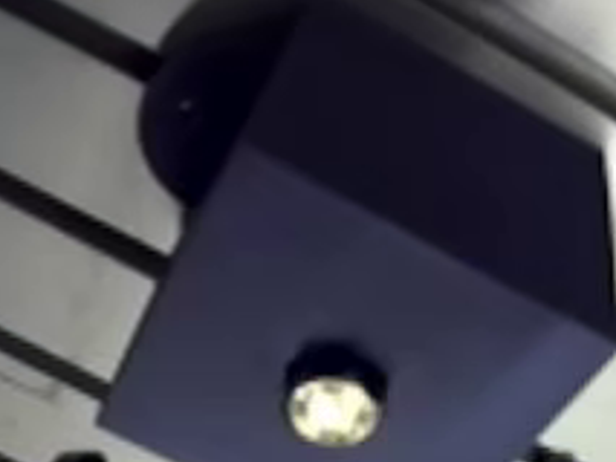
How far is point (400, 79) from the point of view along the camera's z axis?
0.722 feet

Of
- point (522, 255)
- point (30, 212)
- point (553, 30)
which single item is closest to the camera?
point (522, 255)

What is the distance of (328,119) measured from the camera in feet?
0.641

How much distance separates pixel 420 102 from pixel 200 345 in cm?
6.4

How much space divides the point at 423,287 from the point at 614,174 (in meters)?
0.081

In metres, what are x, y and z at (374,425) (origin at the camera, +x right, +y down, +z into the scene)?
(0.012, 0.036, 0.204)

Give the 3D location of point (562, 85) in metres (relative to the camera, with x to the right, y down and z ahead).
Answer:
(0.056, -0.033, 0.241)

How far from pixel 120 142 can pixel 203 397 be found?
0.082 meters

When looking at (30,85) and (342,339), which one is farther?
(30,85)

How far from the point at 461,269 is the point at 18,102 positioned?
13.1 cm

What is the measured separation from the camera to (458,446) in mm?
204

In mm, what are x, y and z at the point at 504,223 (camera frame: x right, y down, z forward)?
(35, -1, 197)

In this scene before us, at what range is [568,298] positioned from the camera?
189mm

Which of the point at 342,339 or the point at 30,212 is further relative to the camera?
the point at 30,212

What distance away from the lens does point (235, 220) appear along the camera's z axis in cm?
18.5

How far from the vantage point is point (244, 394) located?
0.206m

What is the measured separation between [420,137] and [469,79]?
0.037 meters

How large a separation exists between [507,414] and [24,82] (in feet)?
0.463

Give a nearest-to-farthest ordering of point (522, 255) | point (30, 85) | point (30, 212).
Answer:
point (522, 255) < point (30, 85) < point (30, 212)

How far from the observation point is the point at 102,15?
247 millimetres

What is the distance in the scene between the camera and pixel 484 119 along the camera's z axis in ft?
0.738

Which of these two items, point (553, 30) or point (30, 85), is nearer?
point (553, 30)

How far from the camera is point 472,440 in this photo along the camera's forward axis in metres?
0.203
